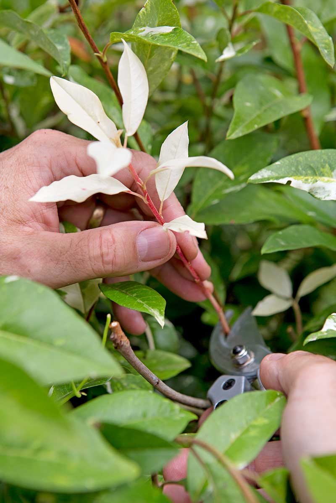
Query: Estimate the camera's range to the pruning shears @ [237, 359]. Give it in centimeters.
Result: 48.3 centimeters.
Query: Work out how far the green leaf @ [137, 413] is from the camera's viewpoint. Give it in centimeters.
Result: 34.6 centimeters.
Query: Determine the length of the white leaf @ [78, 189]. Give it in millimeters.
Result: 49 millimeters.
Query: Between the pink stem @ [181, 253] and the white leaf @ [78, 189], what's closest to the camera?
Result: The white leaf.
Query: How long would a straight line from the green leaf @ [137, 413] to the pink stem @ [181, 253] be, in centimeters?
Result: 14.2 centimeters.
